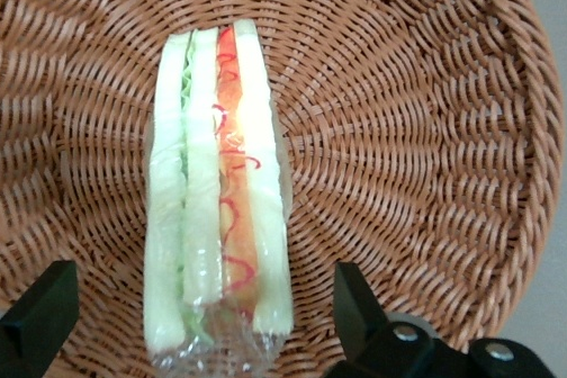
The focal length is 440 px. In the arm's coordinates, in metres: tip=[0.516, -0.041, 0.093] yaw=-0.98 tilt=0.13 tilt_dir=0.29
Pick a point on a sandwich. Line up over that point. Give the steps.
Sandwich: pixel (216, 191)
Where the gripper would land: (209, 269)
Error right in the image: about 0.003 m
Error up in the image: about 0.032 m
Image right, in the arm's axes = (cos(yaw), sin(yaw)) = (cos(-0.98), sin(-0.98)) = (0.557, -0.830)
Image up, in the arm's axes = (-sin(yaw), cos(yaw)) = (0.830, 0.557)
Move = error right * image right + error up * image up = 0.003 * (0.557, -0.830) + 0.032 * (0.830, 0.557) = (0.028, 0.015) m
Target = tip + move = (0.516, -0.041) + (0.028, 0.015) = (0.544, -0.026) m
Length of the move = sqrt(0.028^2 + 0.015^2) = 0.032 m
Lined up to begin with (within 0.02 m)? 0.032 >= 0.02, so no
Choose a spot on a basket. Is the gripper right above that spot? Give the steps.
Basket: pixel (420, 79)
Where the gripper would land: (209, 269)
Error right in the image: about 0.116 m
Error up in the image: about 0.076 m
Image right, in the arm's axes = (cos(yaw), sin(yaw)) = (cos(-0.98), sin(-0.98)) = (0.557, -0.830)
Image up, in the arm's axes = (-sin(yaw), cos(yaw)) = (0.830, 0.557)
Move = error right * image right + error up * image up = 0.116 * (0.557, -0.830) + 0.076 * (0.830, 0.557) = (0.128, -0.054) m
Target = tip + move = (0.516, -0.041) + (0.128, -0.054) = (0.644, -0.095) m
Length of the move = sqrt(0.128^2 + (-0.054)^2) = 0.139 m
Lined up (within 0.02 m)? 0.139 >= 0.02, so no
